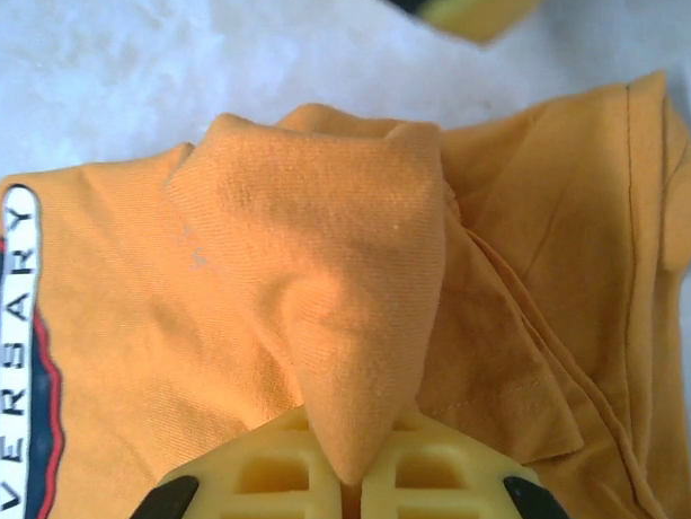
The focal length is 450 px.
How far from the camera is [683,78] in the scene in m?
0.138

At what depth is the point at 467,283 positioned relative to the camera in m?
0.144

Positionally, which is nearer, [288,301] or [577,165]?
[288,301]

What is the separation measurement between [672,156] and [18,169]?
26.5 centimetres

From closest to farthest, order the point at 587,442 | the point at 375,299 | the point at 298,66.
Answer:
the point at 375,299 < the point at 587,442 < the point at 298,66

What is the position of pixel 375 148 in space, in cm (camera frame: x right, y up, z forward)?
(0.5, 1.7, 6.6)

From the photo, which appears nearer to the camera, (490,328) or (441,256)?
(441,256)

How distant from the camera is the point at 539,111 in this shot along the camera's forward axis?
0.468 feet

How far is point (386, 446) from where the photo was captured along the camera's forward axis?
2.81 inches

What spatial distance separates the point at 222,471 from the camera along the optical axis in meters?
0.066

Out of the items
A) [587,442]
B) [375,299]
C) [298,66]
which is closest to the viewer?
[375,299]

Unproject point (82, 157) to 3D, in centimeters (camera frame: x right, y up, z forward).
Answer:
(-11.9, 4.6, 20.1)

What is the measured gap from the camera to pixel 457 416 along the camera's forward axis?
14.4cm

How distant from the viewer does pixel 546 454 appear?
13.5cm

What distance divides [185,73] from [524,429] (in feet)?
0.615

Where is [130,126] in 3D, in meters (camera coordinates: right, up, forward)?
(-0.094, 0.058, 0.194)

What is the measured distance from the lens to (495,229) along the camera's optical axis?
0.144 metres

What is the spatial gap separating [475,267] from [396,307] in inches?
3.31

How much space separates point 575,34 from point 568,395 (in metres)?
0.119

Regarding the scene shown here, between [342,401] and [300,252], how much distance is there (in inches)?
0.87

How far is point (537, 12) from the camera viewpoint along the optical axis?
0.495 feet

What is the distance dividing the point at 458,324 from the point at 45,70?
0.715 feet

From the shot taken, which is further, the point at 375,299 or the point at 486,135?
the point at 486,135
